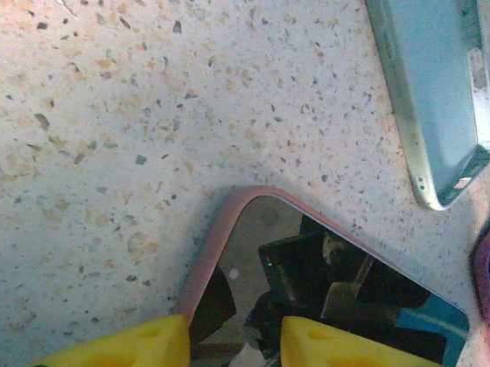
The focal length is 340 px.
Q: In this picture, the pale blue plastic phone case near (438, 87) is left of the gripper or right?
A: That's right.
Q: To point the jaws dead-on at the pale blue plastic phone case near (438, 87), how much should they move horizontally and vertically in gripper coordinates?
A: Move the gripper 0.105 meters to the right and 0.050 meters up.
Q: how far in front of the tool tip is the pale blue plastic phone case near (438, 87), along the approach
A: Estimated 0.117 meters.
